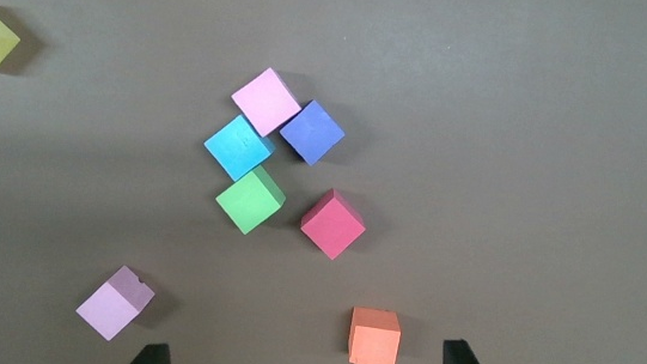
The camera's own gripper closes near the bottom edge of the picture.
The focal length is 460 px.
Q: Does the end effector need a leftward or rightward shift to align with the blue block near (236,146)?
A: left
Q: Determine whether the gripper is lined up with the green block near (255,195) to a tolerance of 5 centimeters.
A: no
Q: How far is the pink block near (266,99) from my fingertips in centimeters? Leave out the unit.
A: 43.2
Q: What is the projected distance from the fingertips to the blue block near (236,146) along the approach direction in centimeters? Leave out the unit.
A: 41.7
Q: Vertically, in the tool's frame, how far is it from the tool tip's line to the blue block near (236,146) in centimeters? Leave out the unit. Use signs: + is up.
A: 5.2
Q: From the fingertips, how far forward (along the gripper axis) is the green block near (255,195) in centimeters? Leave out the unit.
A: 41.9
